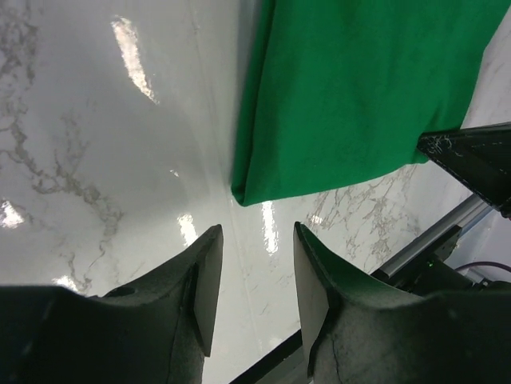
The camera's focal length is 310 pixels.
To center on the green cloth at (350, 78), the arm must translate right.
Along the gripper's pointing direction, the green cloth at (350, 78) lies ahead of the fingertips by 0.075 m.
